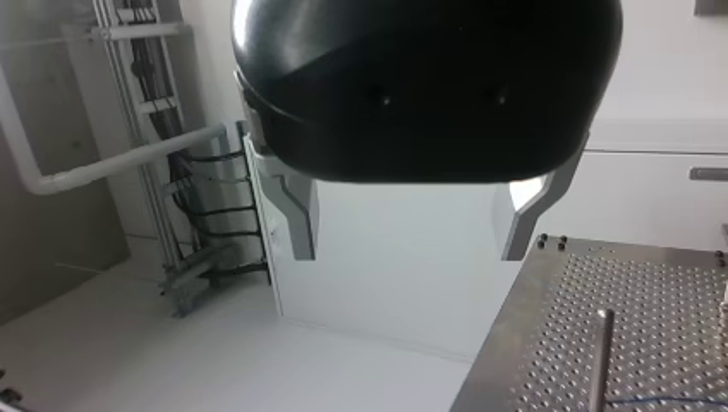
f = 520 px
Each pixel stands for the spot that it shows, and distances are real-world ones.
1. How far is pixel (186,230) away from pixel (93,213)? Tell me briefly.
~0.61 m
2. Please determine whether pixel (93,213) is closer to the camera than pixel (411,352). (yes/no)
No.
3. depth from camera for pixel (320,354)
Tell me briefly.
Looks like 1.72 m.
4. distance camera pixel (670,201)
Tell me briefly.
1.19 m from the camera.
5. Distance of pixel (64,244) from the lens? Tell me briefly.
It's roughly 2.31 m from the lens.
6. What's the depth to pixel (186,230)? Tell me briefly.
Somewhere near 2.12 m.
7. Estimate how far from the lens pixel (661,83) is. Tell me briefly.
Estimated at 1.27 m.
